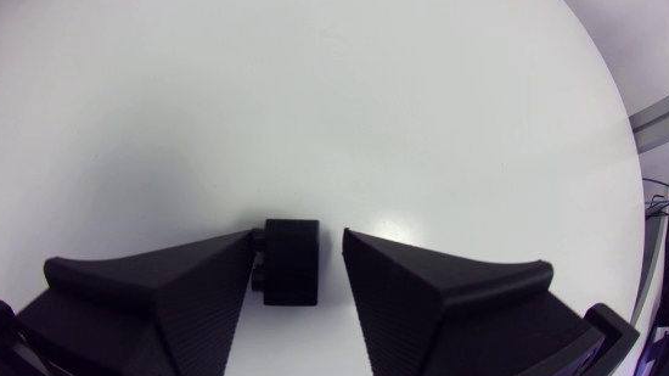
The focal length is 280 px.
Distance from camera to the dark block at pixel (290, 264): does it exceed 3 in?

Yes.

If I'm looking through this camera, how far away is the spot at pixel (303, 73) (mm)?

138 mm.

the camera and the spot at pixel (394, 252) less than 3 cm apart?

No.

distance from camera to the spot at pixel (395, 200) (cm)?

13.7 cm.

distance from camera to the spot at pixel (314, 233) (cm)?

11.0 cm.

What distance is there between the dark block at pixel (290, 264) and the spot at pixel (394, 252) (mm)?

51 mm.

